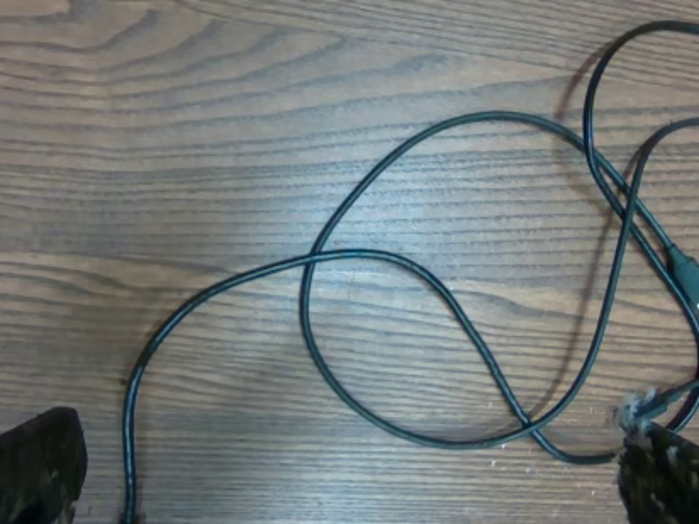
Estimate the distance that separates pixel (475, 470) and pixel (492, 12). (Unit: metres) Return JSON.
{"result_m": 0.244}
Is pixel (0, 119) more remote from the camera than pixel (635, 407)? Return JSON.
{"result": false}
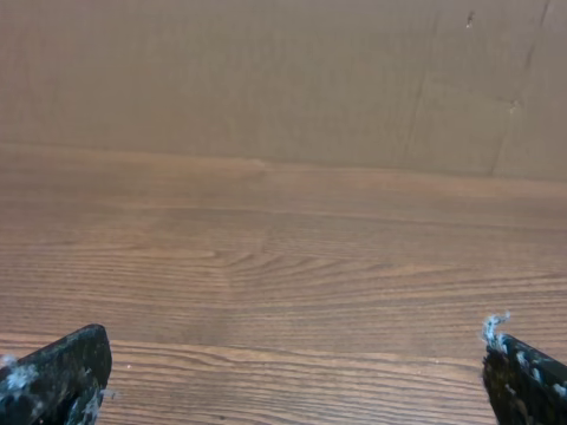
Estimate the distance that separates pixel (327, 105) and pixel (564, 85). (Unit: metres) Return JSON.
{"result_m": 0.348}
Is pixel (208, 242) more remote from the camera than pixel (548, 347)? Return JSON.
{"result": true}
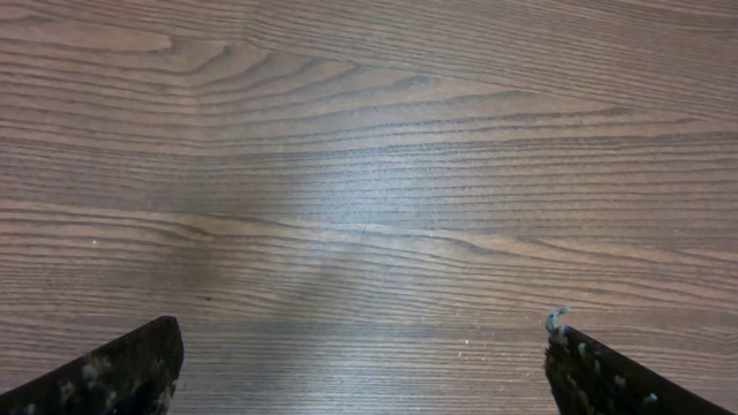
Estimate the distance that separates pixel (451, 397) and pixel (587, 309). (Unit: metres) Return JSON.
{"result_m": 0.136}
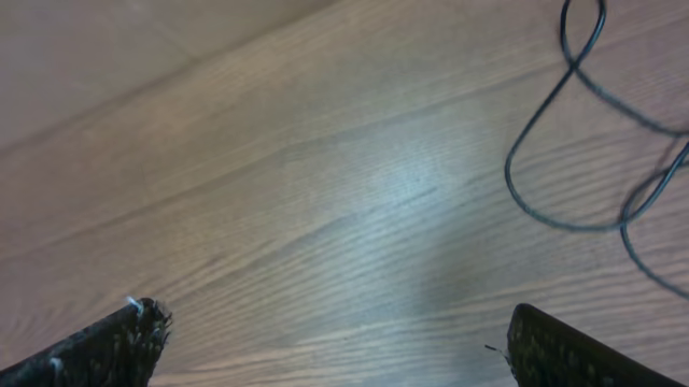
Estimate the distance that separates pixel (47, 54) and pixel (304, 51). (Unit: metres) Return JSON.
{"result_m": 0.283}
